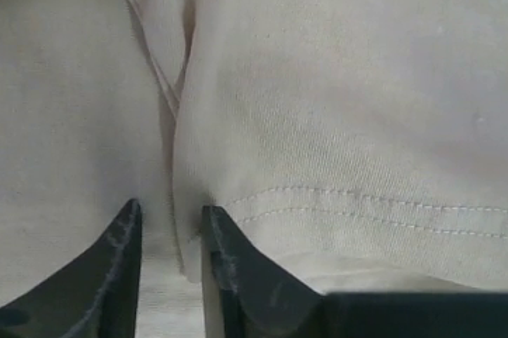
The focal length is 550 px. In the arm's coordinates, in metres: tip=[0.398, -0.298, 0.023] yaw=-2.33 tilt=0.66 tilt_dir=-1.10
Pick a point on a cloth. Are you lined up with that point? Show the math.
Cloth: pixel (336, 25)
Where the gripper would land, going straight down: (172, 214)
Gap right in the picture ≈ 0.045 m
Gap up in the picture ≈ 0.050 m
Picture right, in the arm's axes = (cos(yaw), sin(yaw)) = (cos(-2.33), sin(-2.33)) = (-0.688, -0.725)
Picture up, in the arm's axes = (-sin(yaw), cos(yaw)) = (0.725, -0.688)
Move = gap right * picture right + gap up * picture up = 0.045 * (-0.688, -0.725) + 0.050 * (0.725, -0.688) = (0.005, -0.067) m
Goal = tip + move = (0.398, -0.298) + (0.005, -0.067) = (0.403, -0.365) m
Distance to move = sqrt(0.005^2 + (-0.067)^2) = 0.067 m
Lined up (within 0.02 m)? 0.067 >= 0.02, so no
